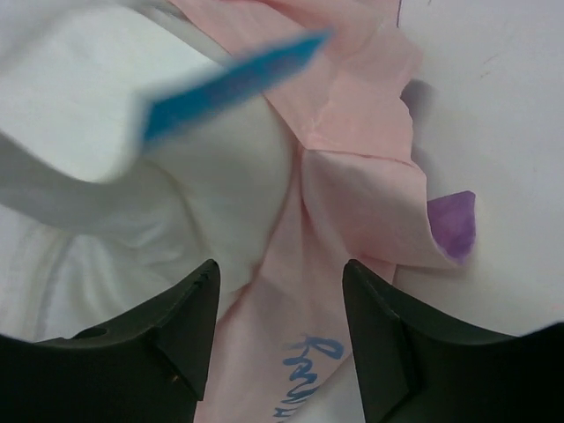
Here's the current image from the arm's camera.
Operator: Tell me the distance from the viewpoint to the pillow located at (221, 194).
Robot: 19cm
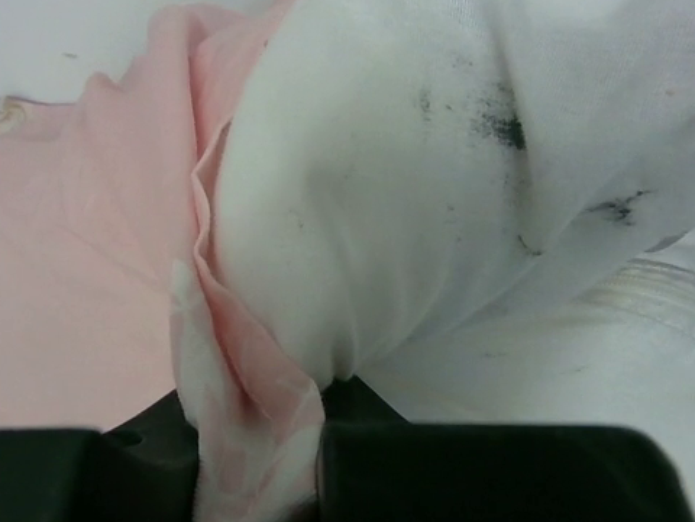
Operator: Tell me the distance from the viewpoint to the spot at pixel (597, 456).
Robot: 3cm
